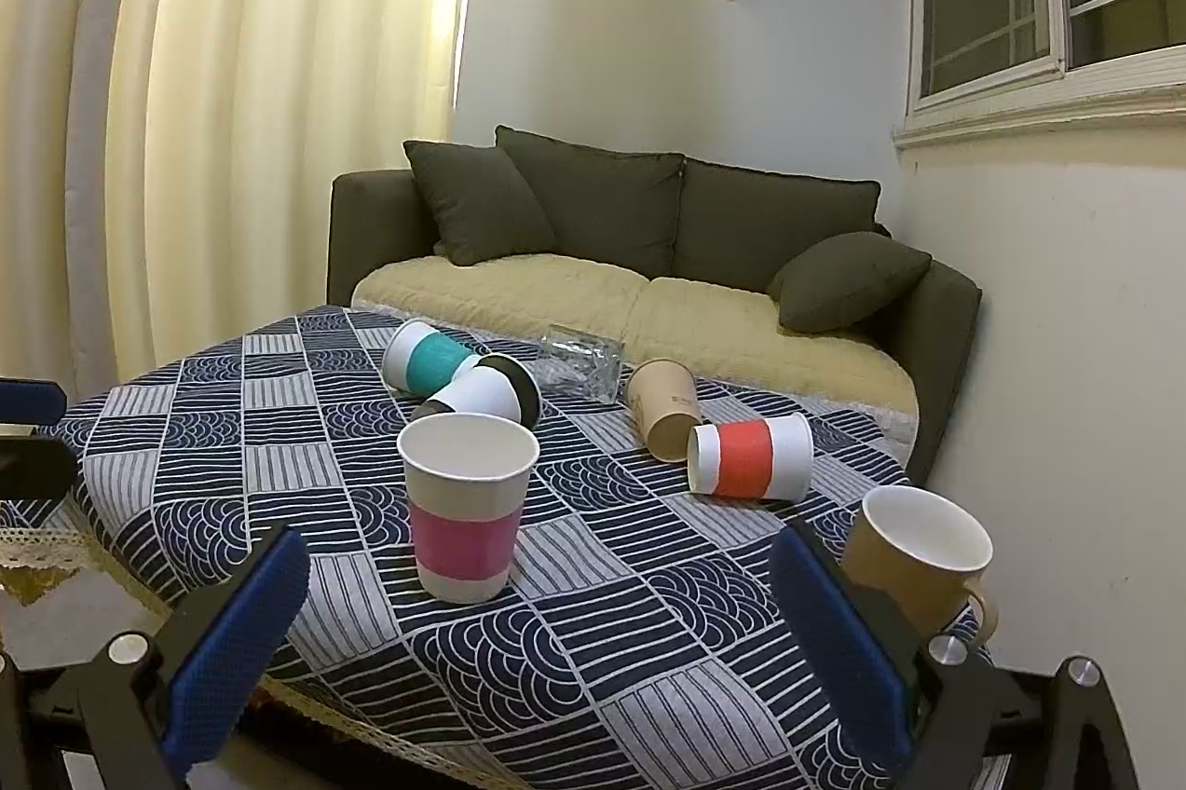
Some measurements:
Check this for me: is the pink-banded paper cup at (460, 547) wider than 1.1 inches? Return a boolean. true
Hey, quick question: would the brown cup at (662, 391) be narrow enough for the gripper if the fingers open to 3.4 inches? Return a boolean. true
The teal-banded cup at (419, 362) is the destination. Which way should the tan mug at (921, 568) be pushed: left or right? left
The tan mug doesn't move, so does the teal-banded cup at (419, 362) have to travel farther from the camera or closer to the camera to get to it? closer
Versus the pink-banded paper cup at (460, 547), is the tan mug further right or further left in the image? right
